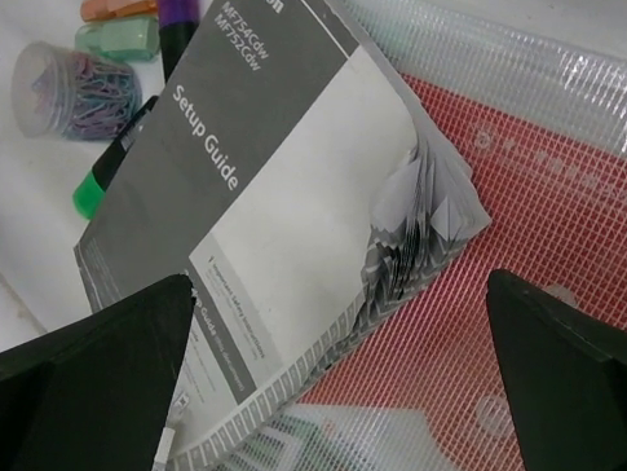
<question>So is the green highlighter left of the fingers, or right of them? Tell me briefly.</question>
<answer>From the hand's current position, the green highlighter is to the left.</answer>
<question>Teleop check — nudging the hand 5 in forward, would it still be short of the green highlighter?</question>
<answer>yes</answer>
